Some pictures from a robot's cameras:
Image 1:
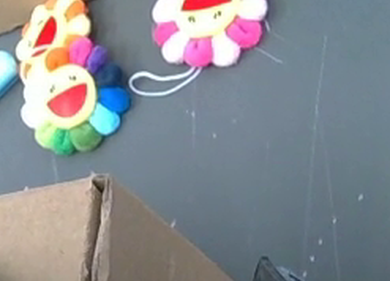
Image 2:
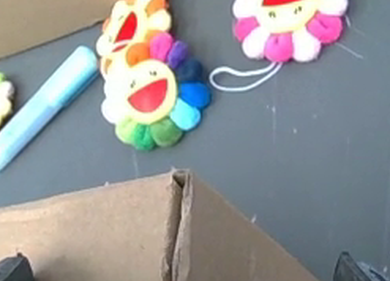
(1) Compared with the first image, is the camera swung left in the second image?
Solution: Yes
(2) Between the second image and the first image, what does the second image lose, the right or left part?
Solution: Right
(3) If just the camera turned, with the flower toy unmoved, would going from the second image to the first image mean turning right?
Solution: Yes
